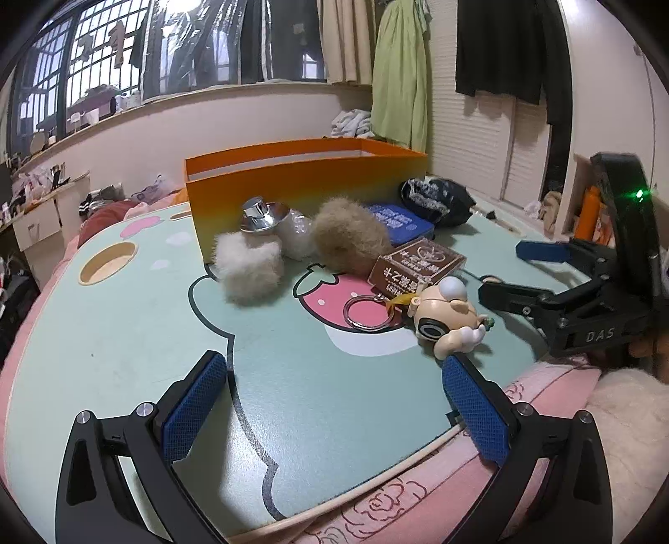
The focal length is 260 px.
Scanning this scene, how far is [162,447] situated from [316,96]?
168.6cm

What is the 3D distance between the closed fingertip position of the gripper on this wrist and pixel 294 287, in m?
0.055

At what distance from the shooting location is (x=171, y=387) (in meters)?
0.075

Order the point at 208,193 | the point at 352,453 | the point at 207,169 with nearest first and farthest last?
the point at 352,453 < the point at 208,193 < the point at 207,169

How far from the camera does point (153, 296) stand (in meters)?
0.155

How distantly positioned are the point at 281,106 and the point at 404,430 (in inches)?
62.99

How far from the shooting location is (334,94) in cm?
129.6

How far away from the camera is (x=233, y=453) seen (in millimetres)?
81

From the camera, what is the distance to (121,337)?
12.2cm

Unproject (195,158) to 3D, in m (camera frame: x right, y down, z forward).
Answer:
(-0.152, -0.136, 0.232)

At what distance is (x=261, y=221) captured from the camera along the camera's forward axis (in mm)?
162

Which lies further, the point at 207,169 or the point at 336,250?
the point at 207,169

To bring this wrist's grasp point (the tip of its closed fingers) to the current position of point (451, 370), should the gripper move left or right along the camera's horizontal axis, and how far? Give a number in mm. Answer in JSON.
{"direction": "right", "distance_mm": 52}

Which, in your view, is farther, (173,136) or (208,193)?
(173,136)

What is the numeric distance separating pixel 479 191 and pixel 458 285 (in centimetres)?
111.6

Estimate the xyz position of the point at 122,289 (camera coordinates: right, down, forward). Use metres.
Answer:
(-0.173, 0.006, 0.159)

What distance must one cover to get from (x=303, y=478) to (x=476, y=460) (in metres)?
0.066

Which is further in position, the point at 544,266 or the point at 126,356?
the point at 544,266

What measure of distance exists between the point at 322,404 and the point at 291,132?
1.569 meters

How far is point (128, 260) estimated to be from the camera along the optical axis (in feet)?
0.624

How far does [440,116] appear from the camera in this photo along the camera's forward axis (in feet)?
3.279

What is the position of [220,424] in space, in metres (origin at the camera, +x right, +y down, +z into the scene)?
(-0.049, 0.061, 0.091)

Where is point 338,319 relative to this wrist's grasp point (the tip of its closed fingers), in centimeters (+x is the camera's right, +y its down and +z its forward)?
(0.3, -1.4, 1.6)

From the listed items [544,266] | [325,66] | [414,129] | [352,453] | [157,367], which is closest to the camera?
[352,453]

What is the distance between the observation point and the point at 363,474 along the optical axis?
0.078 m

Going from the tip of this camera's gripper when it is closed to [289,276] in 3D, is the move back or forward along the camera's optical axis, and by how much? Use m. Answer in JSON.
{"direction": "forward", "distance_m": 0.047}

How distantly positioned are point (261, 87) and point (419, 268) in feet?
5.021
